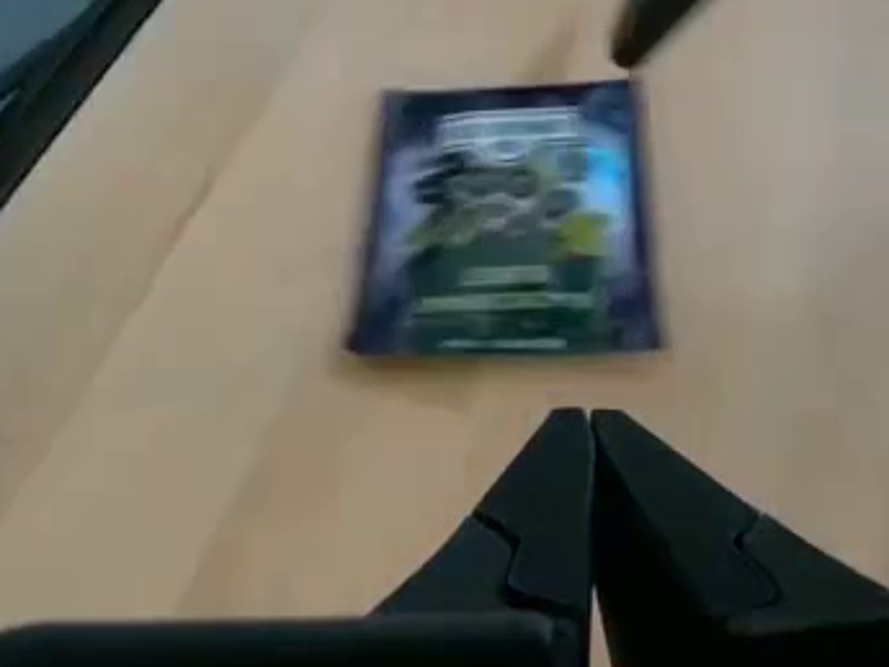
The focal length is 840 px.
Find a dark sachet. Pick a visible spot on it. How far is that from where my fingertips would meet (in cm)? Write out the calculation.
Where the fingertips would meet: at (602, 440), depth ~ 10.9 cm
Dark sachet: at (506, 220), depth ~ 18.7 cm
Ahead = object depth - fingertip depth = 18.7 - 10.9 = 7.8 cm
Right of the fingertips ~ -1.4 cm
Down from the fingertips ~ -3.6 cm
Distance = sqrt(ahead**2 + right**2 + down**2) = sqrt(7.8**2 + (-1.4)**2 + (-3.6)**2) = 8.7 cm
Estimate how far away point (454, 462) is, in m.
0.16
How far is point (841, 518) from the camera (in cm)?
15.1
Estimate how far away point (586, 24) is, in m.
0.22
